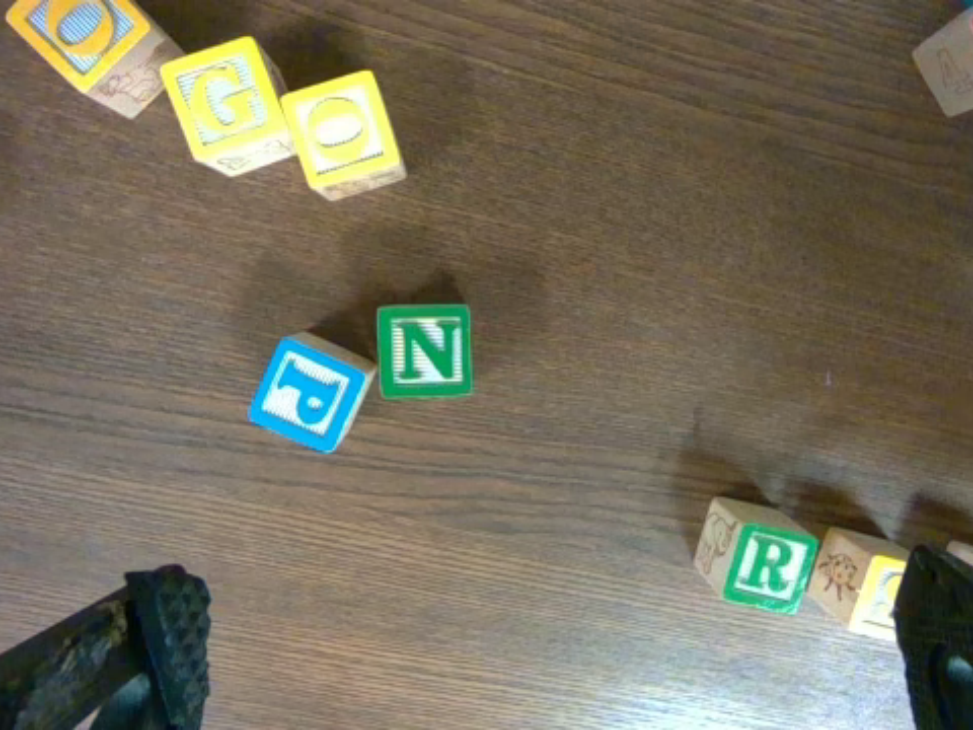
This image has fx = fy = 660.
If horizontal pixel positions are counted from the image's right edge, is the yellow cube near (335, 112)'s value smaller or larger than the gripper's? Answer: larger
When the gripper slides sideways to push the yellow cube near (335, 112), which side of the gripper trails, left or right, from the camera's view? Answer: right
